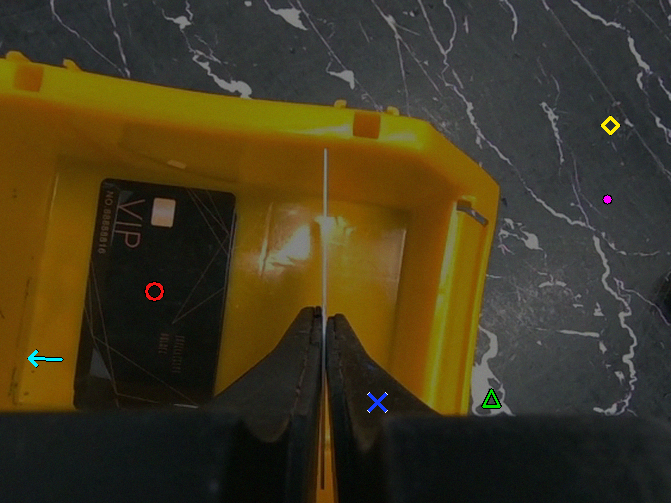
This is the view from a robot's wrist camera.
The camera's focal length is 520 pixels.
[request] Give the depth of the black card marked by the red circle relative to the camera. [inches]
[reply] 8.0
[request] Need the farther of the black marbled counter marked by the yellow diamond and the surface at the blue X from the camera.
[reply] black marbled counter marked by the yellow diamond
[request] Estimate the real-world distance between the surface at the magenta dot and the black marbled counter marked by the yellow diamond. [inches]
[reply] 1.3
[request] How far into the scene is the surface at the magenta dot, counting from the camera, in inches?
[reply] 8.8
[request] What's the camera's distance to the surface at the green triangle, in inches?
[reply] 8.5
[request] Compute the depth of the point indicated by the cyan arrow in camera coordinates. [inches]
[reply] 7.8
